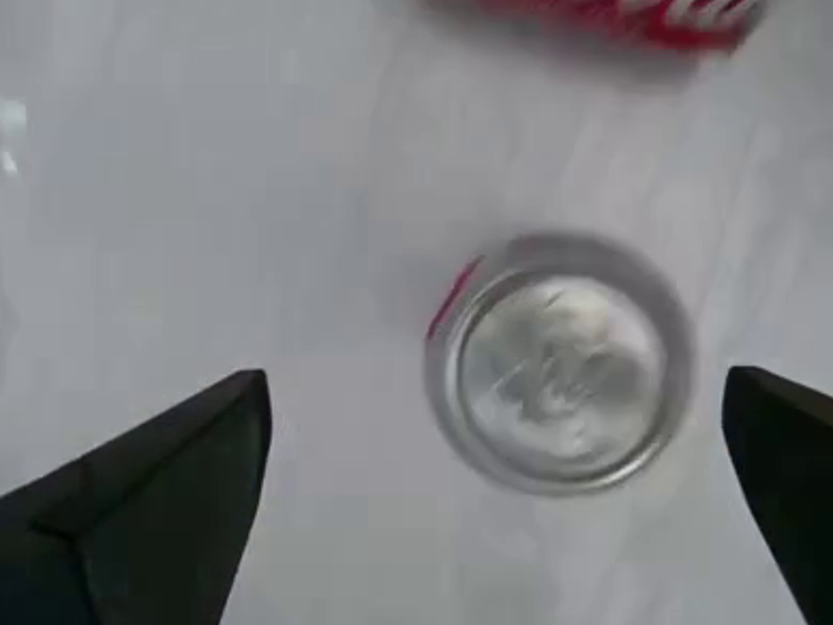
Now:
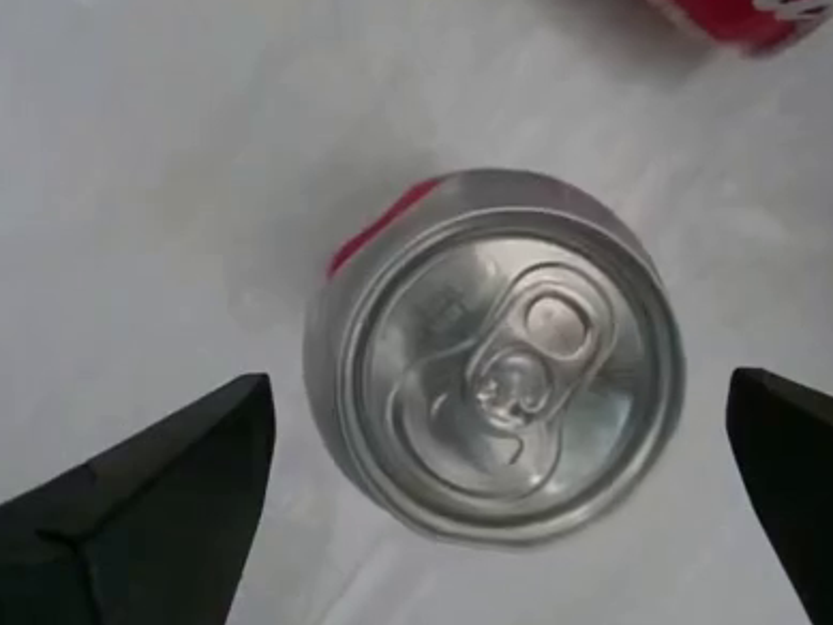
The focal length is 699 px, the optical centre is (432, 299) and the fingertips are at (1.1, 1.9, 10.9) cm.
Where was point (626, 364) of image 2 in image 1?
[638, 345]
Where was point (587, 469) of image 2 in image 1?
[638, 425]
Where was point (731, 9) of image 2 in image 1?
[684, 36]
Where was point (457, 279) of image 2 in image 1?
[502, 325]
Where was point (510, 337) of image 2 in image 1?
[549, 351]
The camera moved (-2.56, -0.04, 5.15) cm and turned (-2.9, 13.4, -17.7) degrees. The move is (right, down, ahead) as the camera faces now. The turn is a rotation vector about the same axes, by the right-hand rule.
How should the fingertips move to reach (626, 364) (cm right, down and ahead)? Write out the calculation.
In image 1: (638, 345)
Lens distortion: small
Without the rotation = (638, 345) rotated by (2.9, -13.4, 17.7) degrees = (454, 342)
Parallax in x = 454 - 626 = -172 px
Pixels from centre = 454 - 432 = 22 px
Depth = (focal length · move right - pixels from centre · move ahead) / parallax = (699 · (-2.56) - 22 · 5.15) / (-172) = (-1789.44 - 113.3) / (-172) = -1902.74 / (-172) = 11.1 cm
Right of the camera = (x - centre x) · depth / focal length = (626 - 432) · 11.1 / 699 = 3.1 cm
Down from the camera = (y - centre y) · depth / focal length = (364 - 299) · 11.1 / 699 = 1.0 cm
Offset = (right, down, depth) - fingertips = (3.1, 1.0, 11.1) - (1.1, 1.9, 10.9) = (2.0, -0.9, 0.2) cm
Between the fingers? maybe
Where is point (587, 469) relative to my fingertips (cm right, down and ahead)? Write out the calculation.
In image 1: (638, 425)
Lens distortion: small
Without the rotation = (638, 425) rotated by (2.9, -13.4, 17.7) degrees = (430, 415)
Parallax in x = 430 - 587 = -157 px
Pixels from centre = 430 - 432 = -2 px
Depth = (focal length · move right - pixels from centre · move ahead) / parallax = (699 · (-2.56) - (-2) · 5.15) / (-157) = (-1789.44 - (-10.3)) / (-157) = -1779.14 / (-157) = 11.3 cm
Right of the camera = (x - centre x) · depth / focal length = (587 - 432) · 11.3 / 699 = 2.5 cm
Down from the camera = (y - centre y) · depth / focal length = (469 - 299) · 11.3 / 699 = 2.7 cm
Offset = (right, down, depth) - fingertips = (2.5, 2.7, 11.3) - (1.1, 1.9, 10.9) = (1.4, 0.8, 0.4) cm
Between the fingers? yes
